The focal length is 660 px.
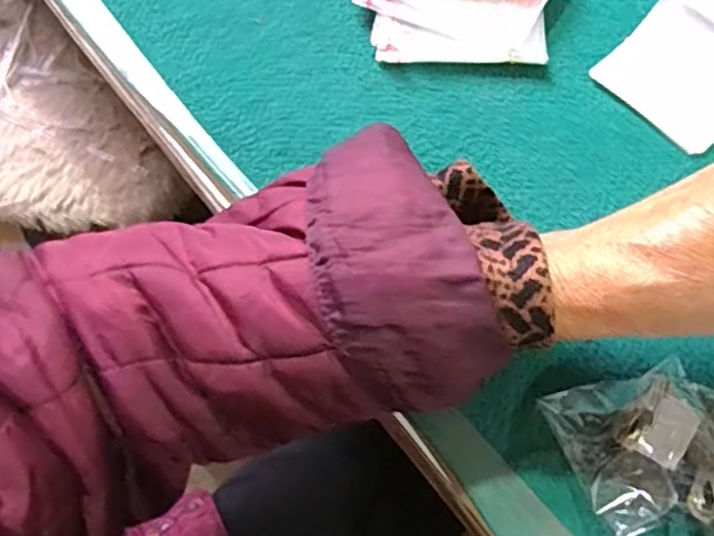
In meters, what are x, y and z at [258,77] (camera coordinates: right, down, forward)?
(-0.054, -0.106, 0.370)

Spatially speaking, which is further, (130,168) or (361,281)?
(130,168)

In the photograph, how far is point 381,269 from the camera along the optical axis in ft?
0.766

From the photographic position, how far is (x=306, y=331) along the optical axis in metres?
0.247

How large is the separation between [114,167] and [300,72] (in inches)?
10.62

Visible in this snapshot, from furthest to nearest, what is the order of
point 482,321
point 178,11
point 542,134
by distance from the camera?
point 178,11 → point 542,134 → point 482,321

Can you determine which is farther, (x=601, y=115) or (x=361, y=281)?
(x=601, y=115)

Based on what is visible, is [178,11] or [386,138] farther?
[178,11]

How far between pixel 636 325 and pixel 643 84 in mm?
183

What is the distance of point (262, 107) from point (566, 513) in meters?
0.253

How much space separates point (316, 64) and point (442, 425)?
212mm

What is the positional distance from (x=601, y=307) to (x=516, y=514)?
0.329 feet

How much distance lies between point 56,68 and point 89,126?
0.079m

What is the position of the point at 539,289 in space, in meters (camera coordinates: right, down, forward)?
(0.065, 0.008, 0.228)

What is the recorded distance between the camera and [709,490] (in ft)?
0.837

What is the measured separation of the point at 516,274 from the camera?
232 mm

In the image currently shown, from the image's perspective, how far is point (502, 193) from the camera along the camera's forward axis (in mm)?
332

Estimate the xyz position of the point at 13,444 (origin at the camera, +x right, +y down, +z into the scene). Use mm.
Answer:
(-109, 56, 217)

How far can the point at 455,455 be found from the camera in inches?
10.97

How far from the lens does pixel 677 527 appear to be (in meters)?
0.262

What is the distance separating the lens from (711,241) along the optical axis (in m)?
0.208

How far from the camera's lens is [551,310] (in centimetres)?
22.8

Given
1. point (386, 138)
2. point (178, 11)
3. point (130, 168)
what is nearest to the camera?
point (386, 138)
